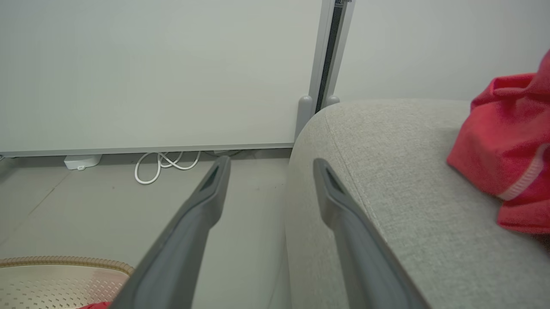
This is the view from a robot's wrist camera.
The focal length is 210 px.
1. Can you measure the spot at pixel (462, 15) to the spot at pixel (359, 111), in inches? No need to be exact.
20
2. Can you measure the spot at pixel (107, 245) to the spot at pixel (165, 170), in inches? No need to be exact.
10
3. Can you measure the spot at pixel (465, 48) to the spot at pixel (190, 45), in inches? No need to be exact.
29
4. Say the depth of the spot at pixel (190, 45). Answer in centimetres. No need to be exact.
49
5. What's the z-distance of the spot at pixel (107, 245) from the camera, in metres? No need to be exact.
0.47
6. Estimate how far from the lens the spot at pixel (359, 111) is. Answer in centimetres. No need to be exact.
30
